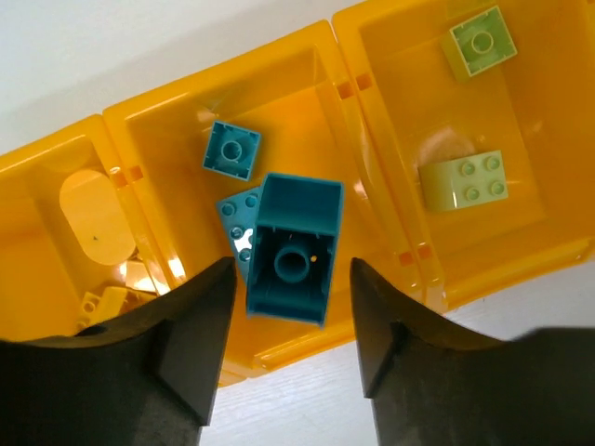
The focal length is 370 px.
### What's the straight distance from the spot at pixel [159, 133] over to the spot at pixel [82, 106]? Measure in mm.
101mm

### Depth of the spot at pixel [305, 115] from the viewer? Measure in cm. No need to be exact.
24cm

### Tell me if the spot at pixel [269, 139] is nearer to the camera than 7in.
no

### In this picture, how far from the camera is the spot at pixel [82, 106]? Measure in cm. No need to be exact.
25cm

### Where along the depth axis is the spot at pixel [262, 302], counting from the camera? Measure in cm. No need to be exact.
14cm

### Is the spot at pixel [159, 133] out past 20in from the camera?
no

